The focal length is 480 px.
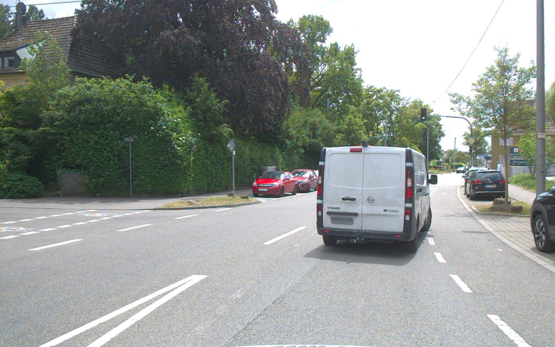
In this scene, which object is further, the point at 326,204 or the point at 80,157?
the point at 80,157

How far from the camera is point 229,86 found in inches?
1118

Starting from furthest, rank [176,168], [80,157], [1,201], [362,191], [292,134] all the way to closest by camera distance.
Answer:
[292,134], [176,168], [80,157], [1,201], [362,191]

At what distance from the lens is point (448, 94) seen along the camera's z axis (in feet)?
59.8

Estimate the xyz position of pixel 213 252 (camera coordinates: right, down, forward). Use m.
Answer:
(-1.19, 1.39, 8.84)

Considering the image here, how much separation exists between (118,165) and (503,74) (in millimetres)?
17473

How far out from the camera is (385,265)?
7.63 metres

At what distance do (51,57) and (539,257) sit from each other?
25249mm

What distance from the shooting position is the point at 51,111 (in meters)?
23.3

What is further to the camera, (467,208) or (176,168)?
(176,168)

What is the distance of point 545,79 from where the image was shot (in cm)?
1547

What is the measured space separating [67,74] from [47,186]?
592 cm

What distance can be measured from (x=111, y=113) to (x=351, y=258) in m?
18.1

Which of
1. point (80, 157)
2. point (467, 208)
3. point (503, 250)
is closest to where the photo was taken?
point (503, 250)

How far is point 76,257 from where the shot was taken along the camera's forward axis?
8643mm

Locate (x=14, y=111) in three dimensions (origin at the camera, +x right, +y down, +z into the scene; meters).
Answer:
(-13.31, -2.98, 24.21)

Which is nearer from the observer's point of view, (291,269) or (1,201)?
(291,269)

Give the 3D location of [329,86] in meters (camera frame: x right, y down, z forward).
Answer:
(6.32, -10.16, 57.68)

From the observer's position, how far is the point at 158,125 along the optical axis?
2409 cm

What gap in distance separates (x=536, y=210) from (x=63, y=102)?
70.0 feet

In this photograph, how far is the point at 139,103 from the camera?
23360 millimetres

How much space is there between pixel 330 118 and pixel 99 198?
32.8 m

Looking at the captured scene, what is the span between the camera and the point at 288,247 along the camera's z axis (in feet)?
30.4
